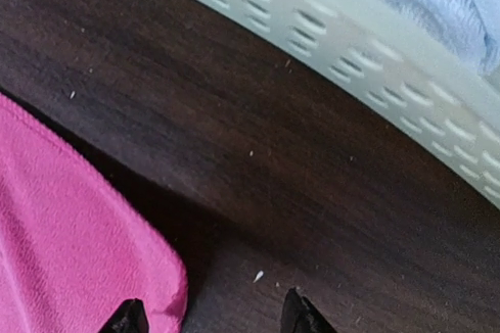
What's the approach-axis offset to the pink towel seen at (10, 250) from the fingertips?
About 4.4cm
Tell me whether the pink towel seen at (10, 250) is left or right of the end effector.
Left
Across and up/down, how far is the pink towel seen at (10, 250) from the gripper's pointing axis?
Left: 9.8cm / down: 2.3cm
